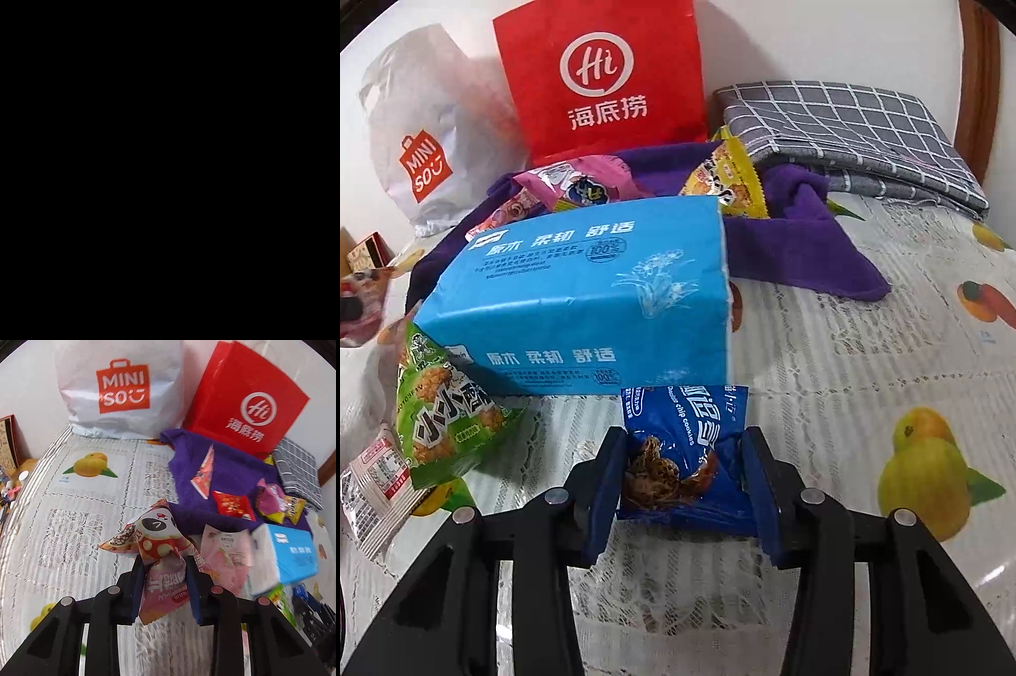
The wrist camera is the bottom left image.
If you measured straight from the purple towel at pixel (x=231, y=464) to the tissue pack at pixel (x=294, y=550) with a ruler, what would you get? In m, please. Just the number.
0.236
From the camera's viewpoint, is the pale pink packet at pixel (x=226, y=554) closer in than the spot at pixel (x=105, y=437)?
Yes
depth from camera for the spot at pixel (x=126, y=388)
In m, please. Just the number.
0.206
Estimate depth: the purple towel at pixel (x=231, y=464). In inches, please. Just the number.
13.4
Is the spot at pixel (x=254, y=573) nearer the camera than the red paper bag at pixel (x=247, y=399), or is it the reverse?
spot at pixel (x=254, y=573)
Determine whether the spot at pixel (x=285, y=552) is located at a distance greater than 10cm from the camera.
Yes
